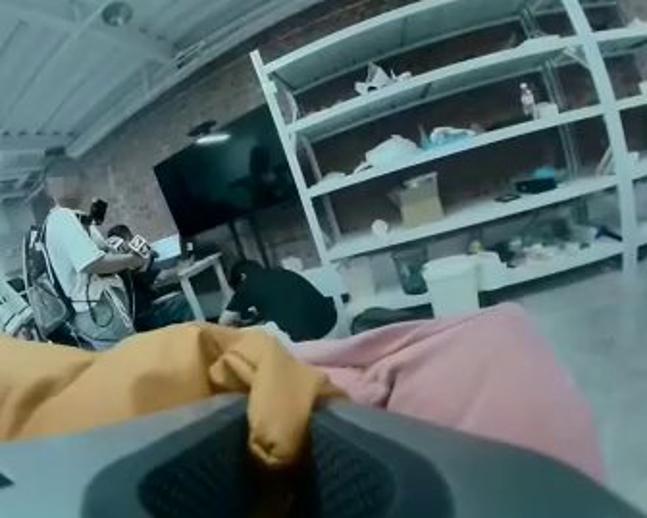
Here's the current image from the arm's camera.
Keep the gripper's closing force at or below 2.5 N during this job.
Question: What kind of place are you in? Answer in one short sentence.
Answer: You are in an indoor workspace with metal shelving and an exposed ceiling.

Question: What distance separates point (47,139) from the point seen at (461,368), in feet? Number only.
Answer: 14.1

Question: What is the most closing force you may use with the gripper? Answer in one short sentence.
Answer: The closing force must not go above 2.5 N.

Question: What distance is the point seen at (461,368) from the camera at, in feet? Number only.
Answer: 0.6

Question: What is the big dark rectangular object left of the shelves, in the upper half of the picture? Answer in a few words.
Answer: A large flat screen

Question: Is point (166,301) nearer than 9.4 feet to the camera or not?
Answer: yes

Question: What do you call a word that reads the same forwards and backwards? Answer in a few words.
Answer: A palindrome

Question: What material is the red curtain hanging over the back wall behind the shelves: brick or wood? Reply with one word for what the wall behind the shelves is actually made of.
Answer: Brick

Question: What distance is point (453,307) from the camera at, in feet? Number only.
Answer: 5.2

